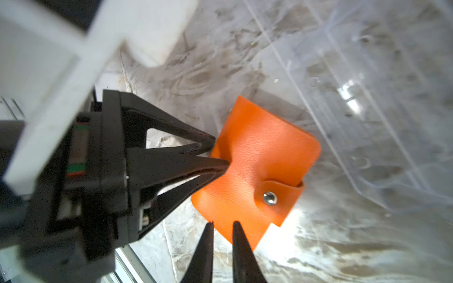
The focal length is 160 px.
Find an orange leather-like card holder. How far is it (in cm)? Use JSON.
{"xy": [271, 152], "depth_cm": 11.6}
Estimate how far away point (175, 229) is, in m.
0.18
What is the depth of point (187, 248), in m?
0.18
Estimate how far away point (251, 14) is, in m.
0.13
